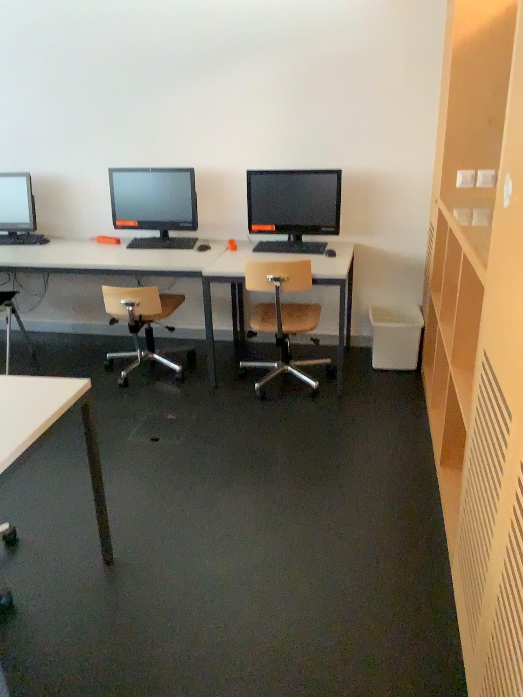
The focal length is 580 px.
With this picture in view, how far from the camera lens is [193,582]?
2.04 meters

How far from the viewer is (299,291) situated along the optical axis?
3240 mm

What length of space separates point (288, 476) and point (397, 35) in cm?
256

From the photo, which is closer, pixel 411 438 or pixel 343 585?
pixel 343 585

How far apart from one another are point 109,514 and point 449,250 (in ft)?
6.84

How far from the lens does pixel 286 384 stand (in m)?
3.44

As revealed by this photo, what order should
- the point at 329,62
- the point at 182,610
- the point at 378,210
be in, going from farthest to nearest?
the point at 378,210 → the point at 329,62 → the point at 182,610

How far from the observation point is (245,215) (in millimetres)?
3812

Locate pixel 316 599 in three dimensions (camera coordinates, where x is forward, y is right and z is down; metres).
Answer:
(1.96, 0.19, 0.87)

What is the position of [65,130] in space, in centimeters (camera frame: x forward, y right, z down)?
(392, -132, -142)

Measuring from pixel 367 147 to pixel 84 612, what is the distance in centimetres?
296

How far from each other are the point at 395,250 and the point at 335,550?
7.19ft

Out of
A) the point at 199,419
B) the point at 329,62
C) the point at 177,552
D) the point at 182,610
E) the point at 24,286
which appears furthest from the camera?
the point at 24,286

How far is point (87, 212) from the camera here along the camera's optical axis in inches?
161

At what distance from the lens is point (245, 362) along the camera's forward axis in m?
3.75

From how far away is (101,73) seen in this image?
3732 millimetres

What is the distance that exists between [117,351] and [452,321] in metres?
2.40

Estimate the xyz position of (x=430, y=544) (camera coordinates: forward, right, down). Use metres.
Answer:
(2.20, 0.64, 0.77)

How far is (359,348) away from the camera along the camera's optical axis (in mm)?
4039

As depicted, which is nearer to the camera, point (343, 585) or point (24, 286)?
point (343, 585)

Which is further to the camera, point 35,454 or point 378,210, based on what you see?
point 378,210

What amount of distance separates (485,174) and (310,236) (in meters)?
1.07

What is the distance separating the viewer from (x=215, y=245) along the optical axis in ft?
12.7
